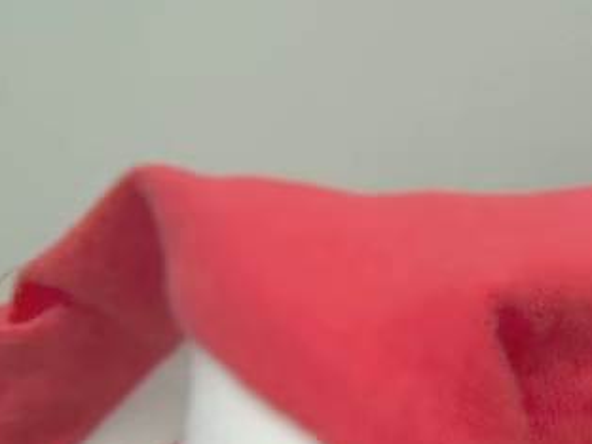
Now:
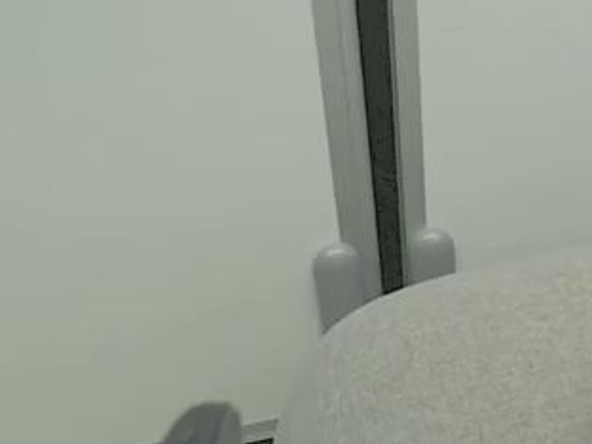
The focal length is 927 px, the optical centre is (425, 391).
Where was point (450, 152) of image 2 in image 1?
out of view
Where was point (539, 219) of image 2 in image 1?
out of view
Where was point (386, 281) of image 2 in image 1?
out of view
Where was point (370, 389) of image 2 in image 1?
out of view
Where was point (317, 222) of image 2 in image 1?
out of view
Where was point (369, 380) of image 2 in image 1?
out of view
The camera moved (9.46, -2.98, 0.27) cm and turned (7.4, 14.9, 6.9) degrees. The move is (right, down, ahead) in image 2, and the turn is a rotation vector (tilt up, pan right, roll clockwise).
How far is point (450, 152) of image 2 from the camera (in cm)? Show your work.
In image 1: out of view, so can't triangulate
Estimated depth ≈ 73.7 cm
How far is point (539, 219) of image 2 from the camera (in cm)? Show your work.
In image 1: out of view, so can't triangulate
Estimated depth ≈ 79.0 cm
